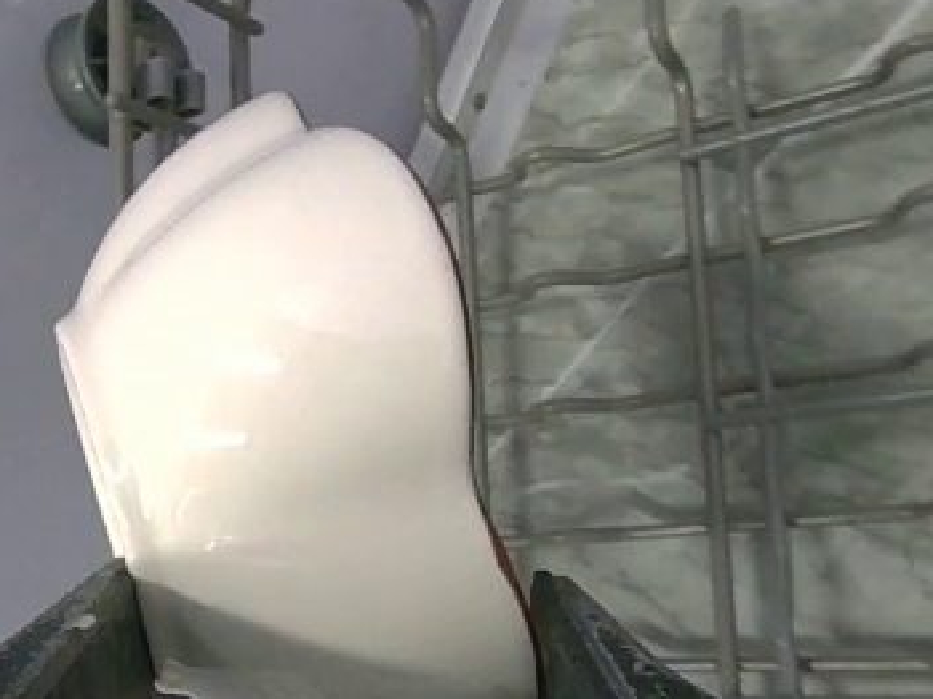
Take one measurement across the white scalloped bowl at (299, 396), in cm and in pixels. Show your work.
Physical size ≈ 4.4 cm
Edge pixels: (94, 488), (473, 409)
Size in the image = √((473 - 94)² + (488 - 409)²) = 387 px
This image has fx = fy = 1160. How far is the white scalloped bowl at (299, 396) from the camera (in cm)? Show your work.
Distance from the camera = focal length · physical size / size in the image = 1160 · 4.4 / 387 = 13.2 cm
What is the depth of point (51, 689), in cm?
9.8
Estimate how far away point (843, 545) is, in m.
0.231
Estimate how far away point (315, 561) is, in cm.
12.4
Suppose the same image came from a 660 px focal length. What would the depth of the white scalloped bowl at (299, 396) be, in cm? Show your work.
Distance from the camera = focal length · physical size / size in the image = 660 · 4.4 / 387 = 7.5 cm
